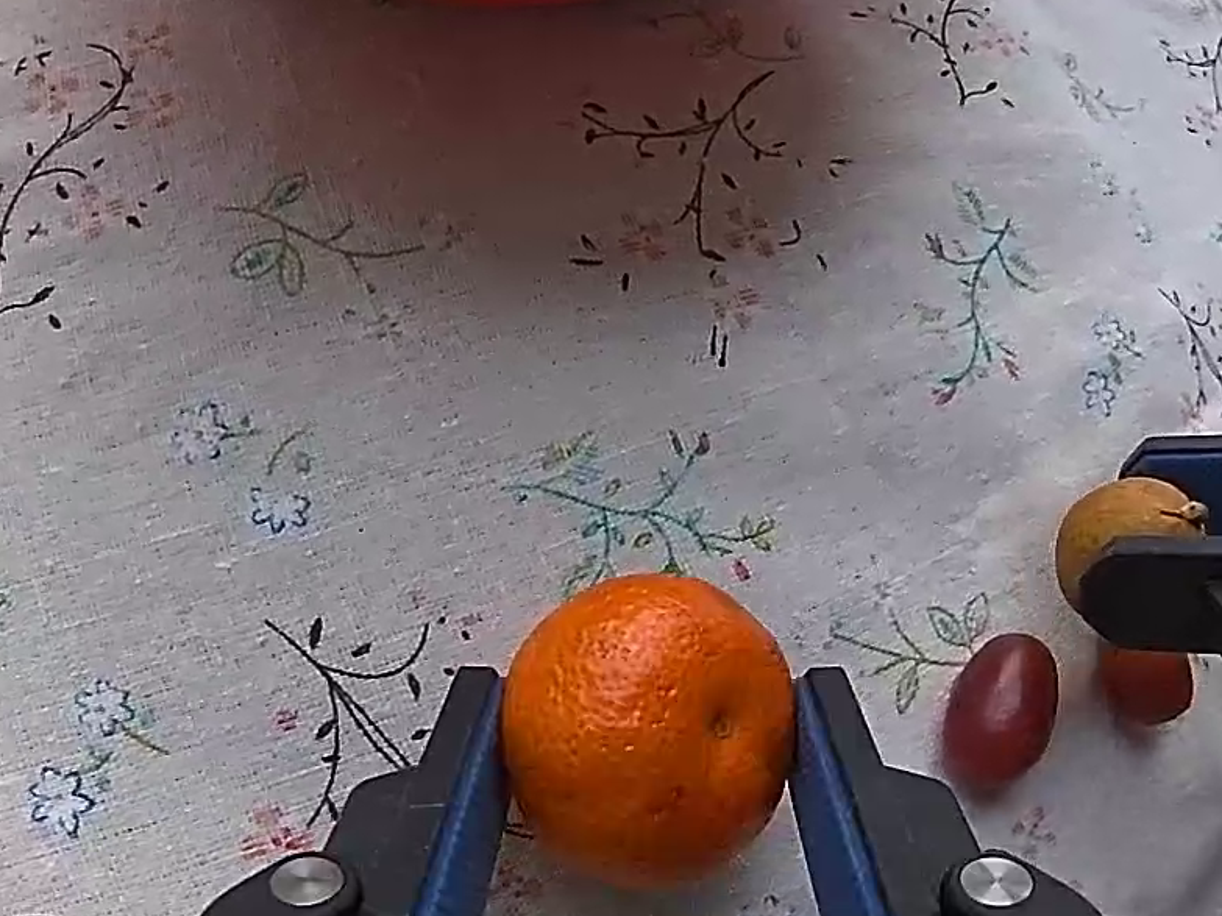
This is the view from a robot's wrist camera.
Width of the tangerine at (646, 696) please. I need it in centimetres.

About 3.5 centimetres

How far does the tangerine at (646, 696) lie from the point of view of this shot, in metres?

About 0.103 metres

